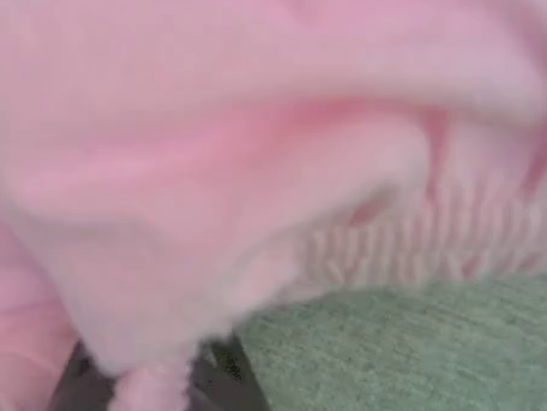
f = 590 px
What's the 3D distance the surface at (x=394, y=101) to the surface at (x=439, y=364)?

That's roughly 4.2 cm.

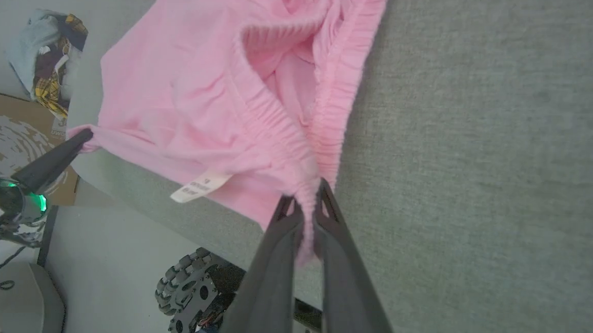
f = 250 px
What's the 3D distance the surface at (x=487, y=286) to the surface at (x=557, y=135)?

That's roughly 6.1 cm.

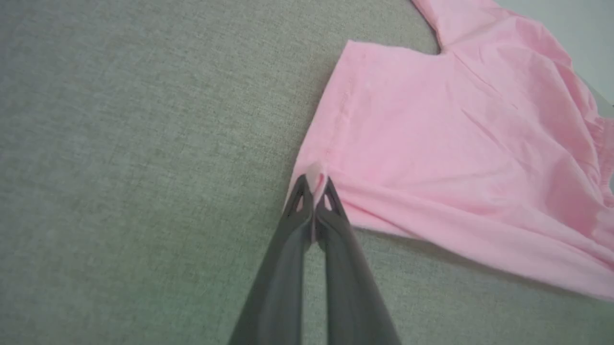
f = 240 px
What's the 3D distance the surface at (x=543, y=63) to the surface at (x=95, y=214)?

That's roughly 37.4 cm.

